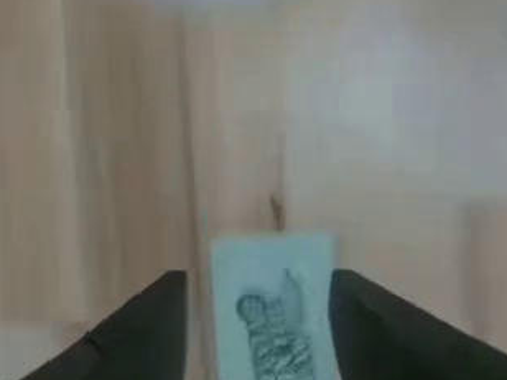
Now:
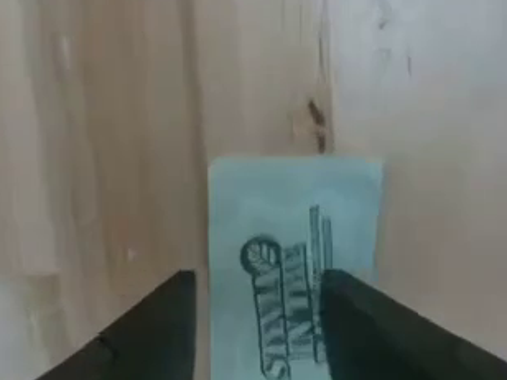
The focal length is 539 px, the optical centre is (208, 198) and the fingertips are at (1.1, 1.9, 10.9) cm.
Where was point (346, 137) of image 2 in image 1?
[304, 220]
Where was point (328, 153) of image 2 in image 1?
[288, 231]
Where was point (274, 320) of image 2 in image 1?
[264, 356]
